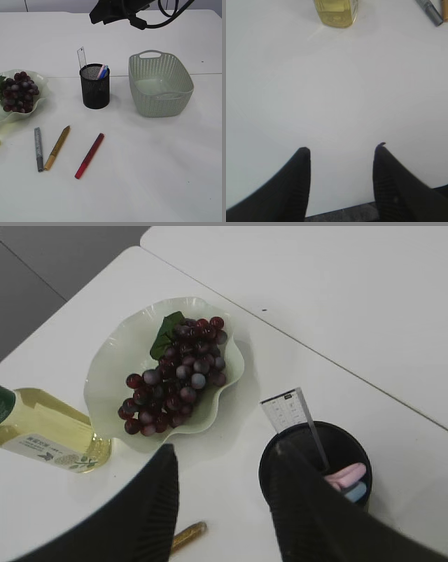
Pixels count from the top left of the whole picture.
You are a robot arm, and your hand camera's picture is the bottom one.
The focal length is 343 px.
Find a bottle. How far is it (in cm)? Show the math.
Pixel: (49, 432)
Endpoints: (42, 461), (62, 401)
Size in pixels = sqrt((62 - 42)^2 + (461 - 401)^2) = 63 px
True size: about 7.2 cm
Depth = focal length * true size / size in pixels = 343 * 7.2 / 63 = 39.2 cm
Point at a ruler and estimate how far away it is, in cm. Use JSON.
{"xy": [290, 409], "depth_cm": 25.7}
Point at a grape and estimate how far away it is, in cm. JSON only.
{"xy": [176, 376], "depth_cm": 41.2}
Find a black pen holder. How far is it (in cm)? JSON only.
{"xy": [354, 440], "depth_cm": 26.6}
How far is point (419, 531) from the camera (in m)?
0.307
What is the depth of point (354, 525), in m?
0.071
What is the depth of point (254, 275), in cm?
52.8
